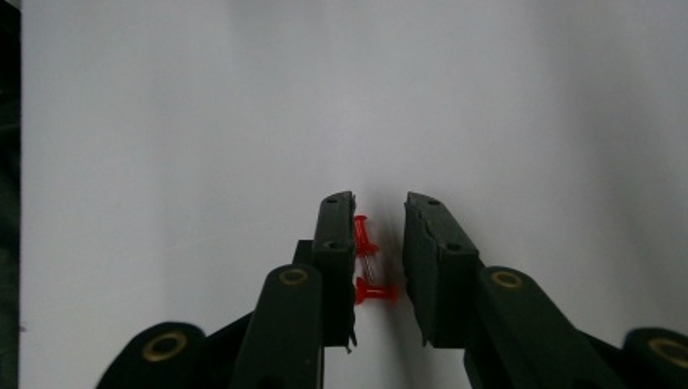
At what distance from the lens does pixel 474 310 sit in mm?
72

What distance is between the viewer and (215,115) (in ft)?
0.467

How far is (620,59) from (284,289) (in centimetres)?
13.6

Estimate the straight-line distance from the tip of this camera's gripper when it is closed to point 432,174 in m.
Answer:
0.028

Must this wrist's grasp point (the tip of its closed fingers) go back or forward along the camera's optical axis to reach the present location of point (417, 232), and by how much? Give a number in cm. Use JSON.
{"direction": "back", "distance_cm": 2.7}

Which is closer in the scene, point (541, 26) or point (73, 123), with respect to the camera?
point (541, 26)

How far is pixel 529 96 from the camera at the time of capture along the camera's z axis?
0.123m

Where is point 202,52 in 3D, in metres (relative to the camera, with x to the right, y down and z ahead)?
(-0.061, -0.061, 0.151)

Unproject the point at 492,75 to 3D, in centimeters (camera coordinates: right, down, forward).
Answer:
(5.4, -4.3, 12.7)

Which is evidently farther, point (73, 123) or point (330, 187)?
point (73, 123)

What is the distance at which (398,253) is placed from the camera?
0.382ft

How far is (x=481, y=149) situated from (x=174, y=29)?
0.458 ft

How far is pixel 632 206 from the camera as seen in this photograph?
110mm

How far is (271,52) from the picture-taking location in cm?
14.5

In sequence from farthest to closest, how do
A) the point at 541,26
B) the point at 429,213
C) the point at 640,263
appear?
the point at 541,26 > the point at 640,263 > the point at 429,213

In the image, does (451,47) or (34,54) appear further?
(34,54)

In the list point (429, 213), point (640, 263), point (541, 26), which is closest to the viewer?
point (429, 213)

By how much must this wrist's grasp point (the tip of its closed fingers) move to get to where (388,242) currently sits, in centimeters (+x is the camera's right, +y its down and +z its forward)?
(0.6, 1.0, 0.6)

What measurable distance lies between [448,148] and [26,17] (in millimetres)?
204

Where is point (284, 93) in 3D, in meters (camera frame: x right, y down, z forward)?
(-0.023, -0.040, 0.140)

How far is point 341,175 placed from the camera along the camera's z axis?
128 mm

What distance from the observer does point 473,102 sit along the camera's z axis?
0.126 metres

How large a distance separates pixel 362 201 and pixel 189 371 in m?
0.082

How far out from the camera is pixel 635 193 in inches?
4.34

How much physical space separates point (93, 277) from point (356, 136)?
0.114m

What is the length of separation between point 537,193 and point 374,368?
0.078 m

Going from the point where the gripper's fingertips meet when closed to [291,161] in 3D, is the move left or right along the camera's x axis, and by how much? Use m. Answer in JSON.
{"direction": "left", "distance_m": 0.028}
